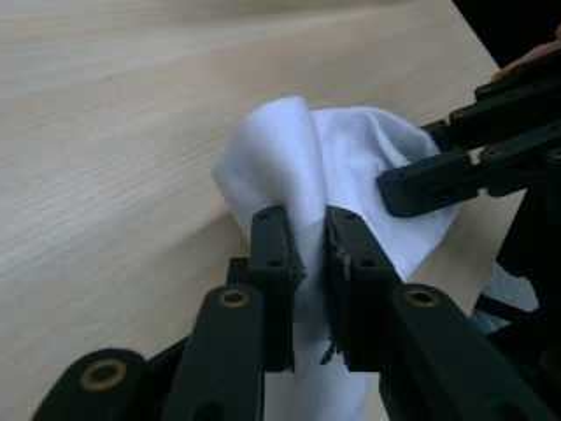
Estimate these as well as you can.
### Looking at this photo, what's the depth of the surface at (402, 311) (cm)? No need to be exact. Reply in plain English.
From the viewpoint of this photo, the surface at (402, 311) is 7 centimetres away.

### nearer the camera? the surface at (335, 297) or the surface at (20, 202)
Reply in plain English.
Weighing the surface at (335, 297) against the surface at (20, 202) for camera distance, the nearer is the surface at (335, 297).

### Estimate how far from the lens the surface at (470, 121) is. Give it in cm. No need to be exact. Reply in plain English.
Looking through the camera, the surface at (470, 121) is about 18 centimetres away.

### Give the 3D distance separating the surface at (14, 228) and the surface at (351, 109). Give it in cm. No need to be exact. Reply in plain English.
Measured in 3D, the distance from the surface at (14, 228) to the surface at (351, 109) is 14 centimetres.

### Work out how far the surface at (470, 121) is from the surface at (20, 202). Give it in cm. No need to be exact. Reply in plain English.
The straight-line distance between the surface at (470, 121) and the surface at (20, 202) is 19 centimetres.

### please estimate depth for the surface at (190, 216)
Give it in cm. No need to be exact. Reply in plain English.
In camera coordinates, the surface at (190, 216) has a depth of 14 centimetres.

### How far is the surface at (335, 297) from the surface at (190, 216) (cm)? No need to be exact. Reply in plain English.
The distance separating the surface at (335, 297) and the surface at (190, 216) is roughly 8 centimetres.

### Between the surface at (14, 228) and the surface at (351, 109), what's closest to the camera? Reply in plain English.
Of the surface at (14, 228) and the surface at (351, 109), the one in front from the camera's view is the surface at (14, 228).

